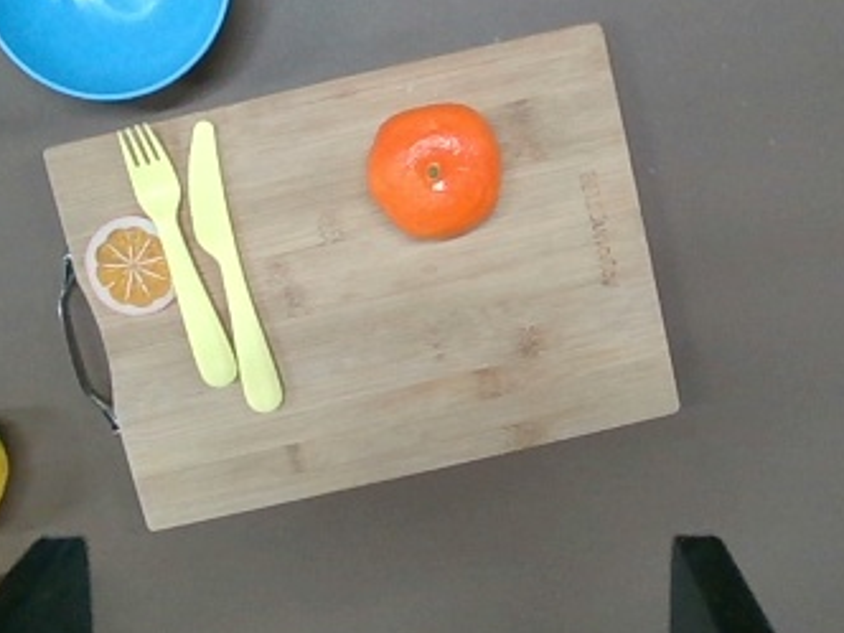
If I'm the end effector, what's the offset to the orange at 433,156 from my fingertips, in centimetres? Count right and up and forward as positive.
0.3, 4.7, 36.1

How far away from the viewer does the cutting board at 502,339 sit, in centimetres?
58.3

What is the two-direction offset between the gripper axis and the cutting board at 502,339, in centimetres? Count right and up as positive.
4.3, -6.5

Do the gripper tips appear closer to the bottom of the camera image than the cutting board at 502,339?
yes

